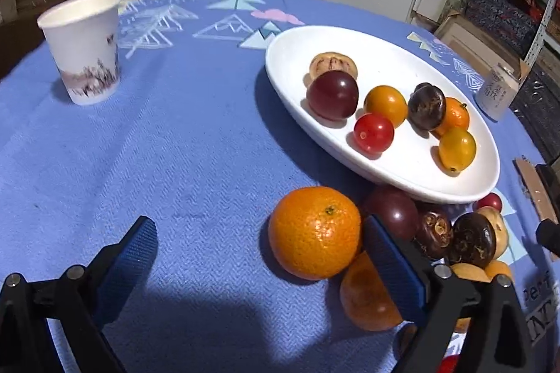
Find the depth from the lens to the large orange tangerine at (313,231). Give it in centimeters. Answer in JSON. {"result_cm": 10}
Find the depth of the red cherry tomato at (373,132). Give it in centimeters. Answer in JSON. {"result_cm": 16}
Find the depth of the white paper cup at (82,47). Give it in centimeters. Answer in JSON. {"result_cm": 15}
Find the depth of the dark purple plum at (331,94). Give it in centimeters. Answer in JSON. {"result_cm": 17}
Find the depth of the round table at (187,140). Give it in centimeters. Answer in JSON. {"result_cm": 17}
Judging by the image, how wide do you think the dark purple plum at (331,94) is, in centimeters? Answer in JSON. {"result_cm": 4}
